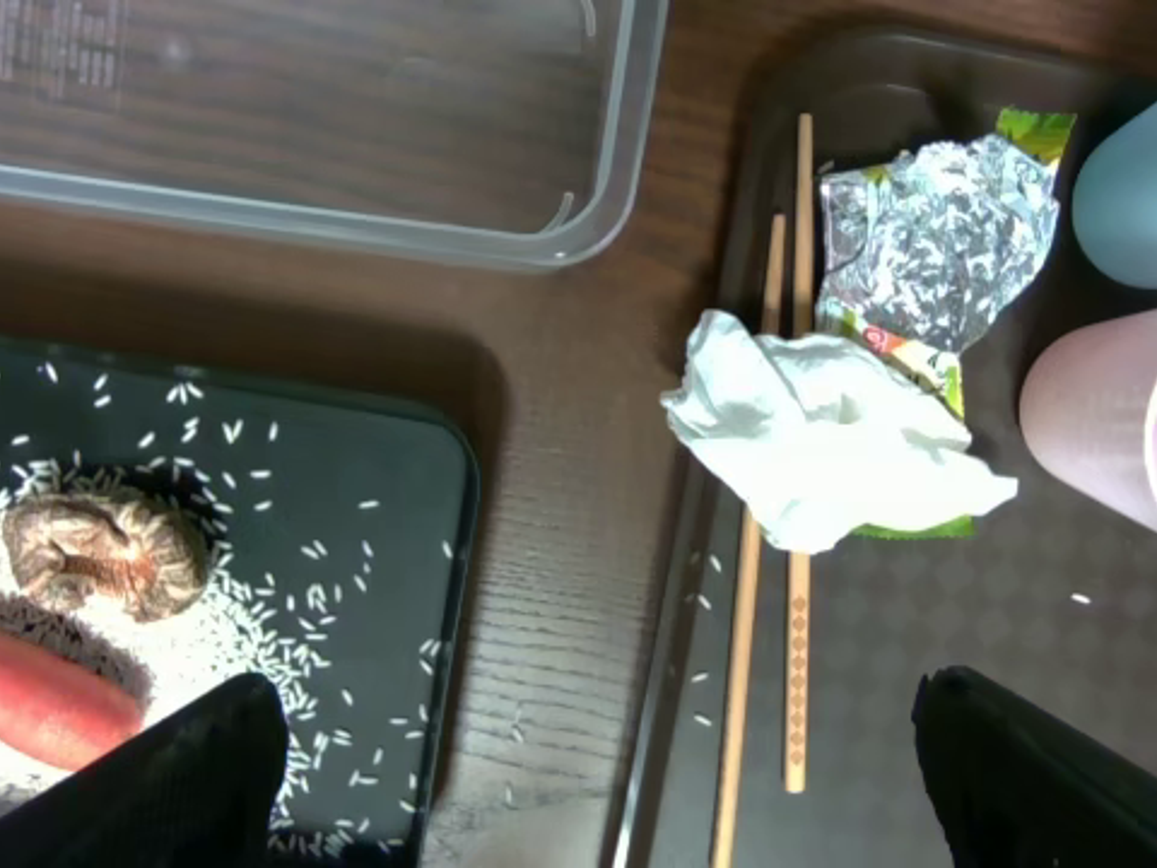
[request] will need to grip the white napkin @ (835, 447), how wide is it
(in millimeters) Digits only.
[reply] 62
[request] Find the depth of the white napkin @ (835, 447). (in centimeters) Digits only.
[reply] 24
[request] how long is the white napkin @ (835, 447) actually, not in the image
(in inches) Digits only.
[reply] 4
